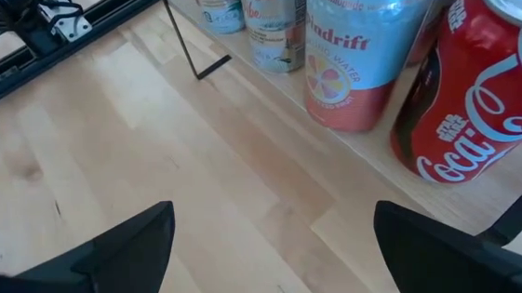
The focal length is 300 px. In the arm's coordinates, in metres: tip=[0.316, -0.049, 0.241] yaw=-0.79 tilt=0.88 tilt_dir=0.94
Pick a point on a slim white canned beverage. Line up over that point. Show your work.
Slim white canned beverage: at (224, 26)
Going straight down, the gripper lands at: (302, 288)
Offset right in the picture ≈ -0.052 m
Offset up in the picture ≈ 0.230 m
Picture right, in the arm's axes = (cos(yaw), sin(yaw)) = (cos(-0.79), sin(-0.79)) = (0.704, -0.710)
Picture up, in the arm's axes = (-sin(yaw), cos(yaw)) = (0.710, 0.704)
Move = offset right × picture right + offset up × picture up = -0.052 × (0.704, -0.710) + 0.230 × (0.710, 0.704) = (0.127, 0.199) m
Goal = tip + move = (0.316, -0.049) + (0.127, 0.199) = (0.443, 0.150) m
Length of the move = √(0.127² + 0.199²) = 0.236 m
Lined up before the move (within 0.02 m)? 0.236 ≥ 0.02, so no
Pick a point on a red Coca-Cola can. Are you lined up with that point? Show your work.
Red Coca-Cola can: at (473, 112)
Going straight down, the gripper lands at: (302, 288)
Offset right in the picture ≈ 0.093 m
Offset up in the picture ≈ 0.053 m
Picture right, in the arm's axes = (cos(yaw), sin(yaw)) = (cos(-0.79), sin(-0.79)) = (0.704, -0.710)
Picture up, in the arm's axes = (-sin(yaw), cos(yaw)) = (0.710, 0.704)
Move = offset right × picture right + offset up × picture up = 0.093 × (0.704, -0.710) + 0.053 × (0.710, 0.704) = (0.103, -0.029) m
Goal = tip + move = (0.316, -0.049) + (0.103, -0.029) = (0.419, -0.078) m
Length of the move = √(0.103² + (-0.029)²) = 0.107 m
Lined up (within 0.02 m)? 0.107 ≥ 0.02, so no
